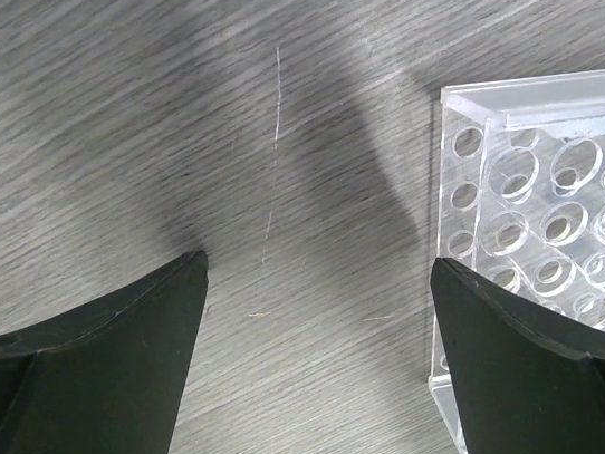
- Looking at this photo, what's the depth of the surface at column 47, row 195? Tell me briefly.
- The depth of the surface at column 47, row 195 is 13.8 centimeters.
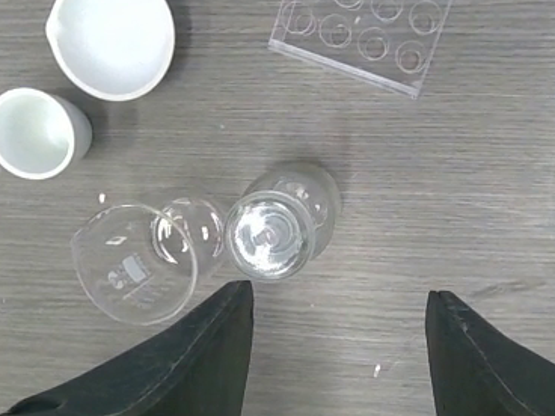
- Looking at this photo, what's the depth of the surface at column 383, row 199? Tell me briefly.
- The depth of the surface at column 383, row 199 is 31.9 centimeters.
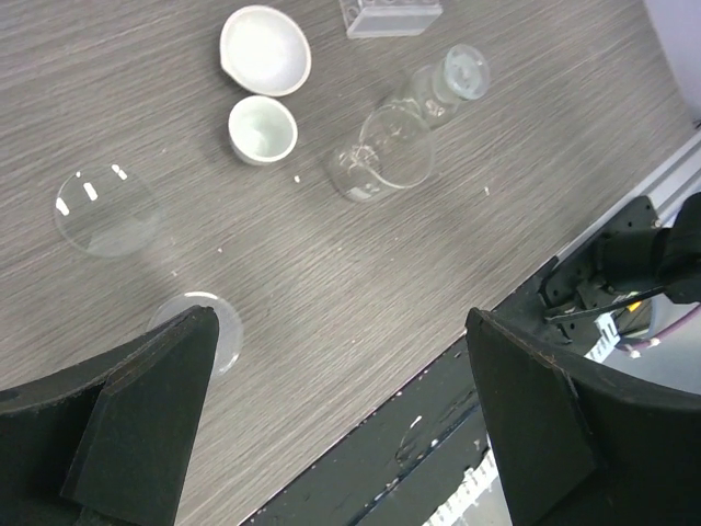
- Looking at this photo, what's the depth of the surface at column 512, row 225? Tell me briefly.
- The depth of the surface at column 512, row 225 is 41.8 centimeters.
